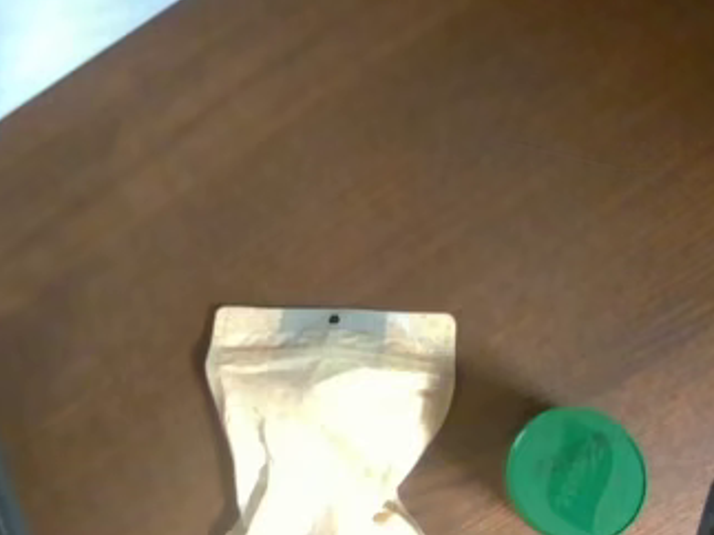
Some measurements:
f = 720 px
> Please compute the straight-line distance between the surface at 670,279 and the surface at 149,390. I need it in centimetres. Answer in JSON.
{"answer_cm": 34.5}
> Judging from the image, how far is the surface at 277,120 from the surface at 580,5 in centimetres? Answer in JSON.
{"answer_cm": 23.1}
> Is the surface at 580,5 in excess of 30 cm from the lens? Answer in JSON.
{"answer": true}
